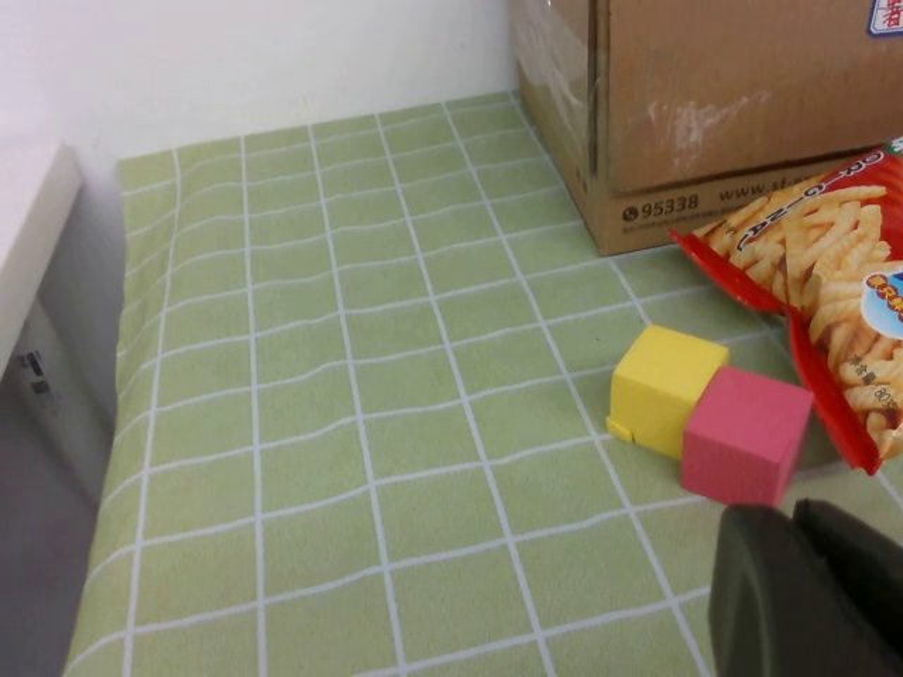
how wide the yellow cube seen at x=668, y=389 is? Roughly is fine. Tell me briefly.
Probably around 3 centimetres.
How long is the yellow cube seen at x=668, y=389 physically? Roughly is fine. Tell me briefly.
5 centimetres, roughly.
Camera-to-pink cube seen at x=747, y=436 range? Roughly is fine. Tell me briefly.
Its depth is about 31 centimetres.
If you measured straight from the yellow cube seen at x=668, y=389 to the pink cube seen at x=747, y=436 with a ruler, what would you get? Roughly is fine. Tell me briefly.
About 4 centimetres apart.
